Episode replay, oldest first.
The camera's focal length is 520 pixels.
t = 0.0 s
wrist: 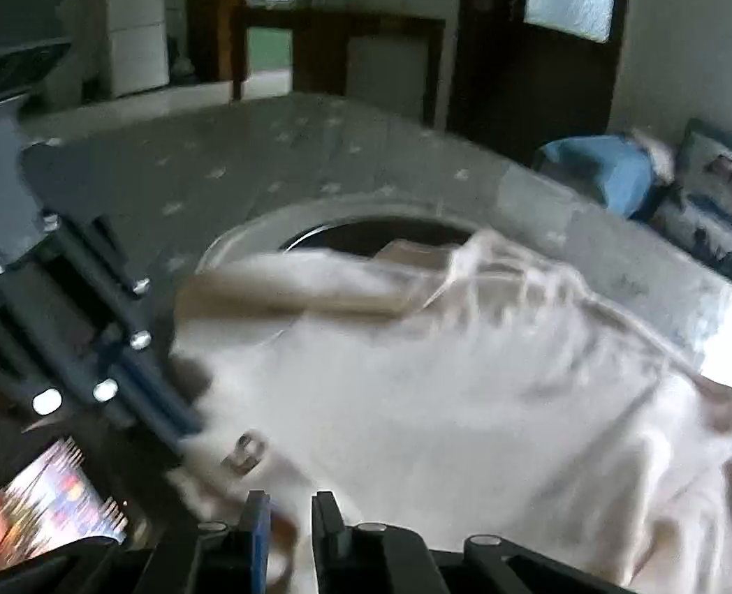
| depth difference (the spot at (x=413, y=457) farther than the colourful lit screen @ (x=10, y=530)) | 7.9 cm. |
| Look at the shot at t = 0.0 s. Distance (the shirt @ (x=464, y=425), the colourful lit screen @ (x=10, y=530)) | 23.5 cm. |
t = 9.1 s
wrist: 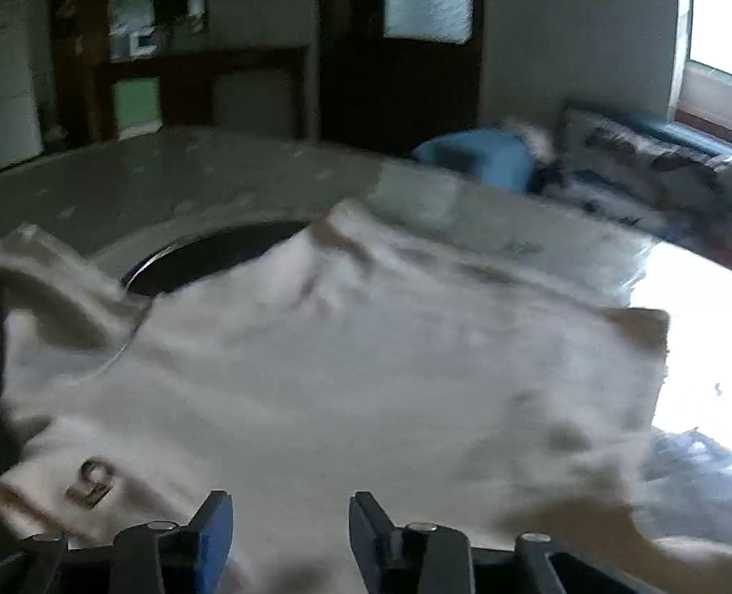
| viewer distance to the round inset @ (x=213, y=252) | 38.9 cm. |
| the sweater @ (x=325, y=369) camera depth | 25.6 cm. |
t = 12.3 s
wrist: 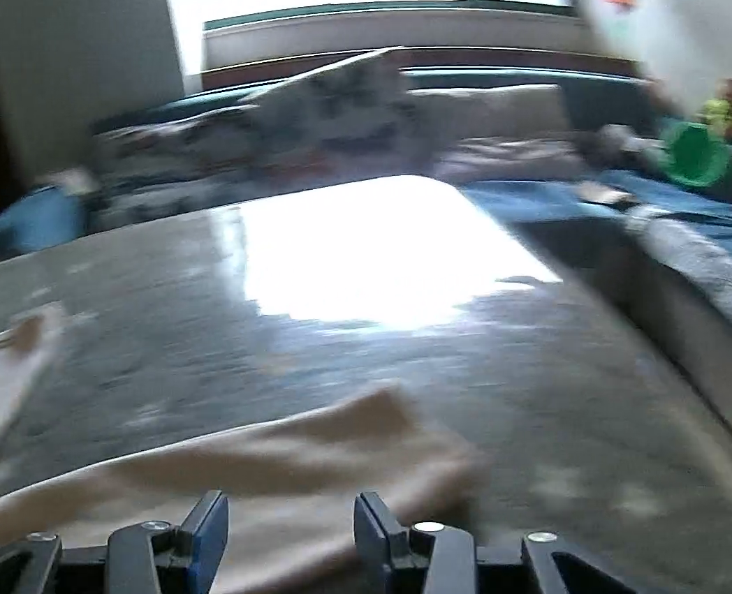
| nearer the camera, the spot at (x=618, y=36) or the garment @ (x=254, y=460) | The garment @ (x=254, y=460). |
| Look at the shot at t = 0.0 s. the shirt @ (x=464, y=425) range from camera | 27.4 cm. |
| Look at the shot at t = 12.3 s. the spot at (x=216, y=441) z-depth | 20.4 cm. |
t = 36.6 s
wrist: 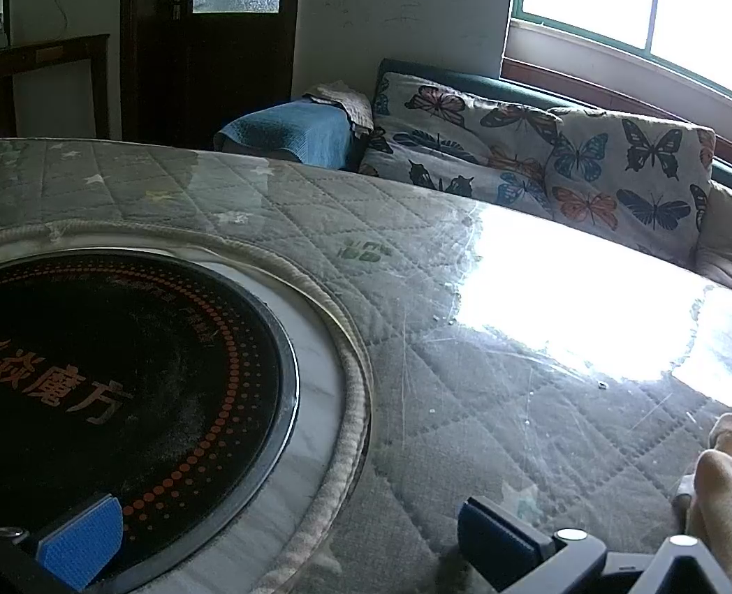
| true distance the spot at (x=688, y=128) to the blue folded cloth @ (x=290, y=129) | 130.1 cm. |
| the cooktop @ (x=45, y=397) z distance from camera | 17.9 cm. |
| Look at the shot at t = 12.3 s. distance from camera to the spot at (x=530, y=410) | 23.4 cm. |
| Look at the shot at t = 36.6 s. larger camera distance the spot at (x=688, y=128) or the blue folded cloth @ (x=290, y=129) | The spot at (x=688, y=128). |
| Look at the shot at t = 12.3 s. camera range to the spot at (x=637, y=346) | 27.5 cm. |
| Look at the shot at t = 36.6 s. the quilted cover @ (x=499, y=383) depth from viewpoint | 22.7 cm. |
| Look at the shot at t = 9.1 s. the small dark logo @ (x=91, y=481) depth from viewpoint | 15.7 cm. |
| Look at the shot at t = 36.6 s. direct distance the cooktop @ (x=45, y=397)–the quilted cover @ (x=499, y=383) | 19.6 cm. |
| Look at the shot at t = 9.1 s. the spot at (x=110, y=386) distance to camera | 22.3 cm. |
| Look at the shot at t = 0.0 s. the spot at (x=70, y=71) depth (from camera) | 364.8 cm. |
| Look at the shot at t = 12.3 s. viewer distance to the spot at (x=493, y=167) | 171.4 cm. |
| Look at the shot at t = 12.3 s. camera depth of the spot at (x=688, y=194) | 156.9 cm. |
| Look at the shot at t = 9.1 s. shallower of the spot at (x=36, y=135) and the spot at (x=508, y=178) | The spot at (x=508, y=178). |
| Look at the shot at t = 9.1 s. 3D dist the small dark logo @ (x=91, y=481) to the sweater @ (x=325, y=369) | 12.8 cm. |
